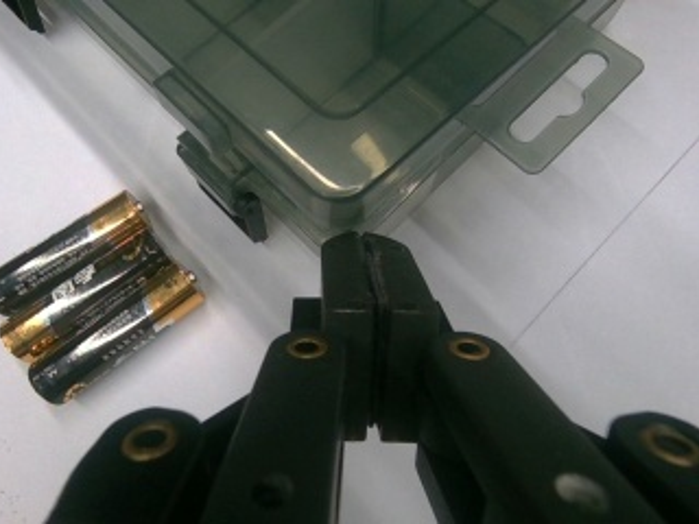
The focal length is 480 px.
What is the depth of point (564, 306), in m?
0.131
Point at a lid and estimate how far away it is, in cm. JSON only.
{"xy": [337, 77], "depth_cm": 15.7}
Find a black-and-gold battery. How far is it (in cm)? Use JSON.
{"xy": [99, 287], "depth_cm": 12.9}
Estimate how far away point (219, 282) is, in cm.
14.0
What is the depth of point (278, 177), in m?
0.105
